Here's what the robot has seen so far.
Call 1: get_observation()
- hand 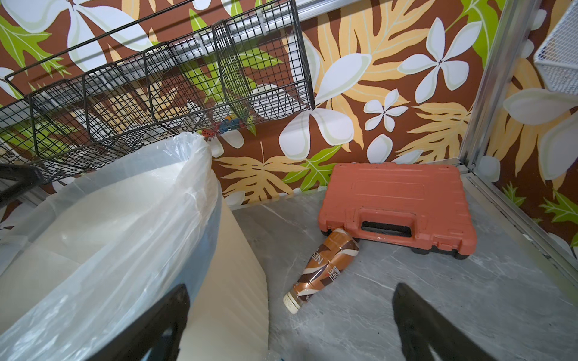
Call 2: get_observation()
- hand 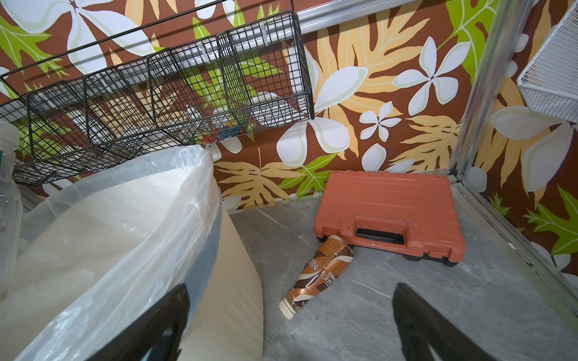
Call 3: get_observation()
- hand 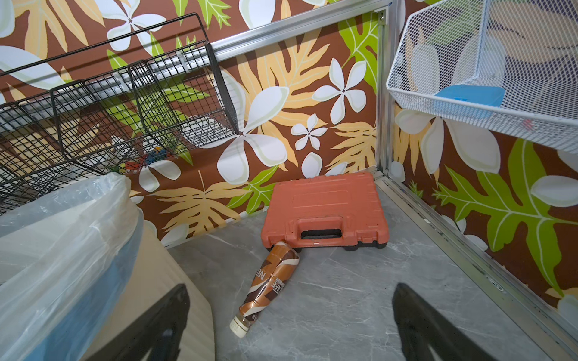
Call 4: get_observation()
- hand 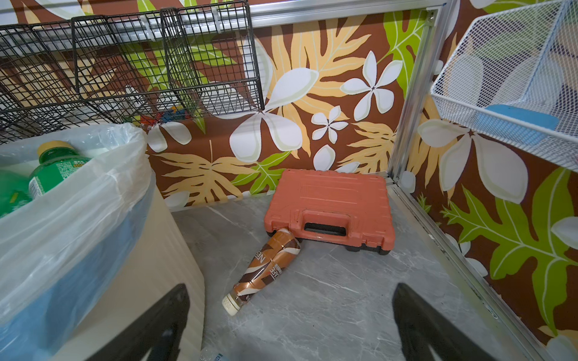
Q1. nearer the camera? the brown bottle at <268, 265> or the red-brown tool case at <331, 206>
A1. the brown bottle

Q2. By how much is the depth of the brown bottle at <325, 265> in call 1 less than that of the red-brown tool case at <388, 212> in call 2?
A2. 5.8 cm

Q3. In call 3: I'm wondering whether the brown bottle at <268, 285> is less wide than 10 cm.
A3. yes

